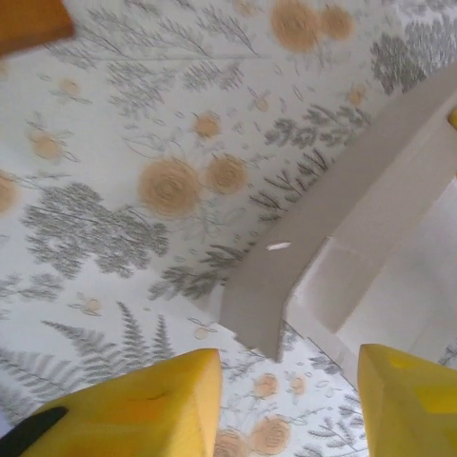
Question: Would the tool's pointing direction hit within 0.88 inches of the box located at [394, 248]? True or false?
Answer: false

